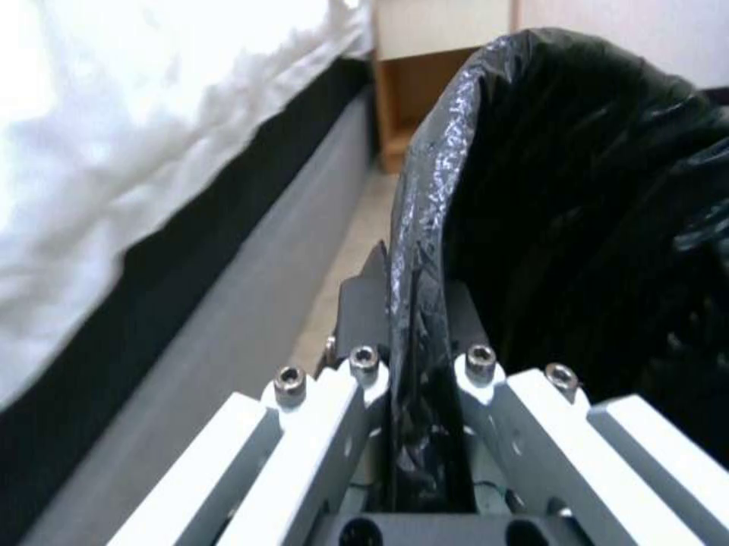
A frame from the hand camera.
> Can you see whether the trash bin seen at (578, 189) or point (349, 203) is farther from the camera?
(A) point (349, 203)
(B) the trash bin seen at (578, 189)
(A) point (349, 203)
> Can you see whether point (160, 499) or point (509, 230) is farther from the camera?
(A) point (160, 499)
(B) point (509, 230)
(B) point (509, 230)
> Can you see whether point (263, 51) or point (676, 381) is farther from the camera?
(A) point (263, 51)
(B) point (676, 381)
(A) point (263, 51)
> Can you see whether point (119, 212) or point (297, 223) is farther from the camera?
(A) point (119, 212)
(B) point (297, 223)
(B) point (297, 223)
